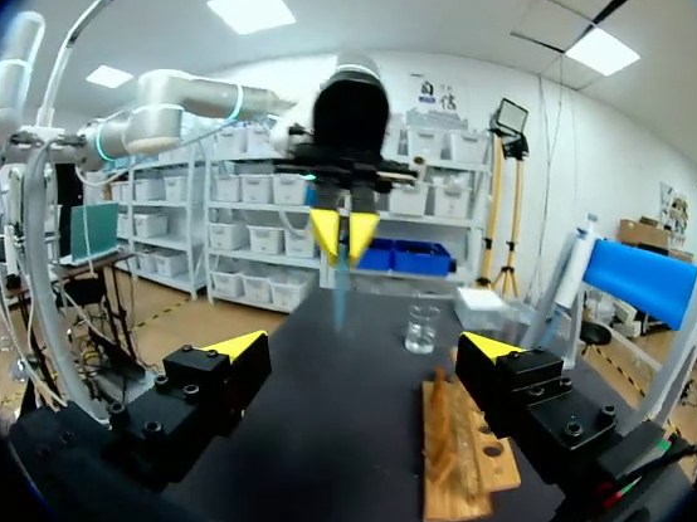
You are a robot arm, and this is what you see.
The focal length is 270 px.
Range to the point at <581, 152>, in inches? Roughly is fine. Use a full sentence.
In camera coordinates, the point at <581, 152> has a depth of 72in.
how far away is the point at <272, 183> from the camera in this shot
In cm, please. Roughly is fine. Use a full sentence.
The range from the camera to the point at <272, 183> is 202cm.
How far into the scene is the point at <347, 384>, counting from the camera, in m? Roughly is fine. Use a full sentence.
From where the picture was taken, the point at <347, 384> is about 0.40m away.
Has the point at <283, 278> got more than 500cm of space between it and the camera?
No
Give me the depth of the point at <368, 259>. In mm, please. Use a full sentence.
The distance from the camera to the point at <368, 259> is 1925mm.
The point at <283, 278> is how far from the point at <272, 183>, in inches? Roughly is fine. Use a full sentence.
A string stretched from the point at <272, 183> to the point at <283, 278> would measure 32in.
